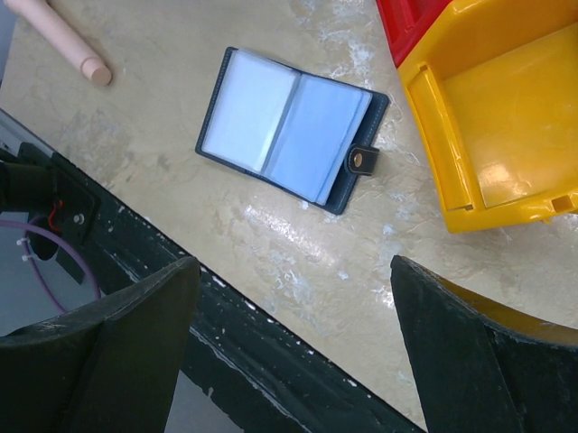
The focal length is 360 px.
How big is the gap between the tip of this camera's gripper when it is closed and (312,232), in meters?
0.16

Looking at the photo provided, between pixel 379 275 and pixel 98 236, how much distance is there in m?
0.35

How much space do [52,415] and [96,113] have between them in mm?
476

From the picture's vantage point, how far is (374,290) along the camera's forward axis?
0.939 feet

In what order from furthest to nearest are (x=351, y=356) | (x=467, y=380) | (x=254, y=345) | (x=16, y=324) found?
(x=16, y=324)
(x=254, y=345)
(x=351, y=356)
(x=467, y=380)

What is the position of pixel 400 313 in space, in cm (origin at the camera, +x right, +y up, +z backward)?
(4.0, -3.5, -13.7)

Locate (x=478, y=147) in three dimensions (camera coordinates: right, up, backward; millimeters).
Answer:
(127, 52, -247)

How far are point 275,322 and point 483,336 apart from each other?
0.27 meters

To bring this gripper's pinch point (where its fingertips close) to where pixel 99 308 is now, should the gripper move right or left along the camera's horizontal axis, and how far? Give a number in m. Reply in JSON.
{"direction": "left", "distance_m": 0.049}

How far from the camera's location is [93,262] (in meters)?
0.45

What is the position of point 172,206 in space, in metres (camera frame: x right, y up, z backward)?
(-0.137, 0.018, -0.390)

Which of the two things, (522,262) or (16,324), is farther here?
(16,324)

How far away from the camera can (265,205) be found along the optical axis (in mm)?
333

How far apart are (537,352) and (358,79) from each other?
0.27 metres

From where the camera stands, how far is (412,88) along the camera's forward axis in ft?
0.76

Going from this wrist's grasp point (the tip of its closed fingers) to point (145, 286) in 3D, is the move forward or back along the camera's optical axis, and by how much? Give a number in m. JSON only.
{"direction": "back", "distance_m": 0.043}

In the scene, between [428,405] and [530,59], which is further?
[530,59]

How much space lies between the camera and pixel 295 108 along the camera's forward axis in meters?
0.31

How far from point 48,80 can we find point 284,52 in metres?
0.39

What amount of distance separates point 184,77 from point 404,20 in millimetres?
244

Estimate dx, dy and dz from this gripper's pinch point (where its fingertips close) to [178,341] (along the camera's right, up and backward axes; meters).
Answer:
(-0.040, -0.024, 0.025)

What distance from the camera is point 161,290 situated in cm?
11.0

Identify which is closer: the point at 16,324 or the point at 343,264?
the point at 343,264

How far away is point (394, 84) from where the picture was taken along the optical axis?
0.908ft

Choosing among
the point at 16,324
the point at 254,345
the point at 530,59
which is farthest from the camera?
the point at 16,324

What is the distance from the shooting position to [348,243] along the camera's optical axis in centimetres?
29.6

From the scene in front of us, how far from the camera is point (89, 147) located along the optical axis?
0.46m
